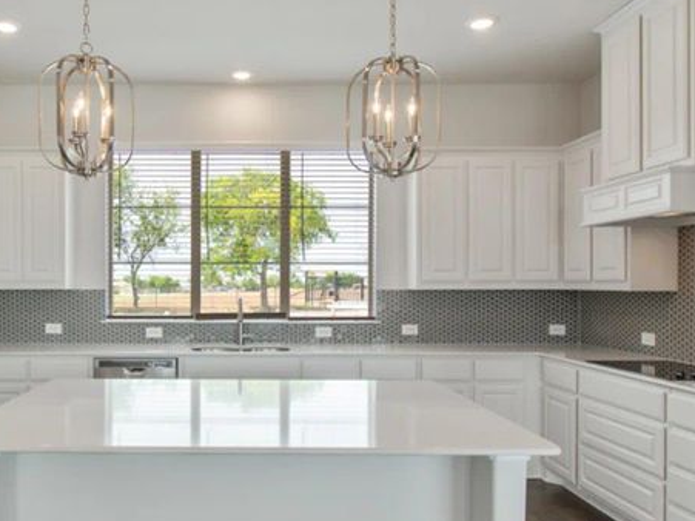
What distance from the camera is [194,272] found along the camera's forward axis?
542 cm

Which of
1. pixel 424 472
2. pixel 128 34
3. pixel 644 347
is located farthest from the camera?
pixel 644 347

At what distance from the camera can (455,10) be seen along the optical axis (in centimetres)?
413

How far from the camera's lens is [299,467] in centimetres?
249

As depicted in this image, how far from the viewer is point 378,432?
2.27m

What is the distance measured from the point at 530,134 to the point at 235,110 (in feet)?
7.44

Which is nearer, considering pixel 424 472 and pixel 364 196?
pixel 424 472

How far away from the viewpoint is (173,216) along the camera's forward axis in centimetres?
541

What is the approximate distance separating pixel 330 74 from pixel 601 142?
1884mm

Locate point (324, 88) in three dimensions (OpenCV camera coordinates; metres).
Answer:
(-0.20, -1.31, 5.47)

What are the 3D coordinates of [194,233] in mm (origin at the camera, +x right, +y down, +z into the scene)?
(-1210, -210, 5428)

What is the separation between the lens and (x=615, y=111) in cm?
426

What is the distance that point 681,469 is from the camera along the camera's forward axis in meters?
3.56

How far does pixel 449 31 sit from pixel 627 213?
1.50 metres

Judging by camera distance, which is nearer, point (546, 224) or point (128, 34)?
point (128, 34)

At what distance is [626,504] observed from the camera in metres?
4.02

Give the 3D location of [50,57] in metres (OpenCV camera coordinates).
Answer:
(-2.00, -1.37, 4.55)

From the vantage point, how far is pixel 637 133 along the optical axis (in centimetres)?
404

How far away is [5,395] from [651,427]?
386 centimetres

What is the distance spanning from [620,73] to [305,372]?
259 centimetres

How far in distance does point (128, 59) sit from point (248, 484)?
3.27m

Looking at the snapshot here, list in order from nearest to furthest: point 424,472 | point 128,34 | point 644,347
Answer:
point 424,472
point 128,34
point 644,347

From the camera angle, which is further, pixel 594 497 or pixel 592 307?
pixel 592 307
